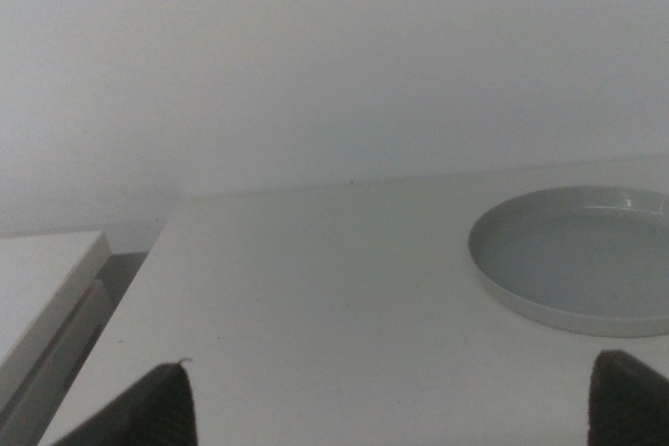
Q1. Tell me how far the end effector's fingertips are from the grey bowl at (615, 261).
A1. 404 millimeters

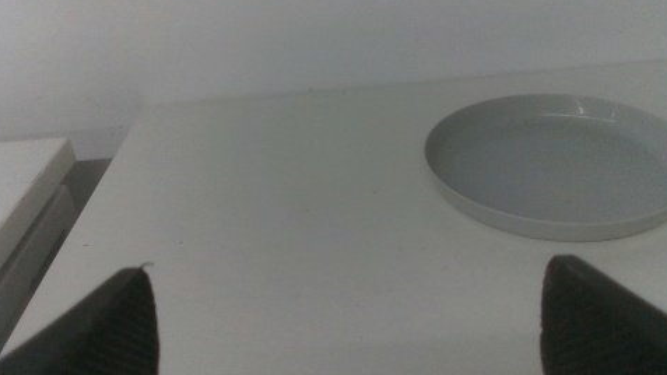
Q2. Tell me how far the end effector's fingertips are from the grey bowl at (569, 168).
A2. 404 millimeters

